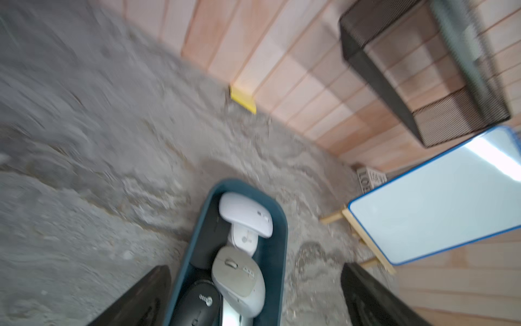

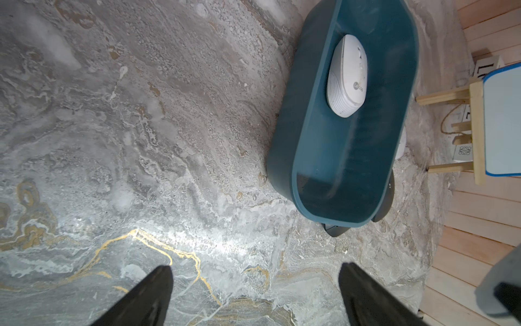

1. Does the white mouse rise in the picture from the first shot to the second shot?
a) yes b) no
a
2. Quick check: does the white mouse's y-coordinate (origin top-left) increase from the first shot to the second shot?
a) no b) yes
a
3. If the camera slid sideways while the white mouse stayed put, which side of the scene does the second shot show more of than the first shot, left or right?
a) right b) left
b
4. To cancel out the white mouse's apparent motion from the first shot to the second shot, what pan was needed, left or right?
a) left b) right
b
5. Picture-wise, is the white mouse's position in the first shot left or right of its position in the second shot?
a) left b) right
a
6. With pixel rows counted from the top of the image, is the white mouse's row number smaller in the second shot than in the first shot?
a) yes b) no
a
